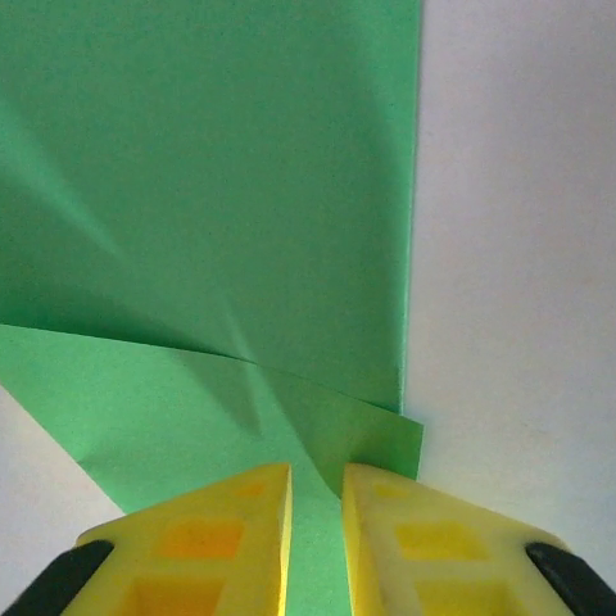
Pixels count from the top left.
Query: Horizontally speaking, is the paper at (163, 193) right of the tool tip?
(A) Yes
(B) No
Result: (B) No
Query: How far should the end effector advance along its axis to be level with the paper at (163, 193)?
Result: 0.8 inches
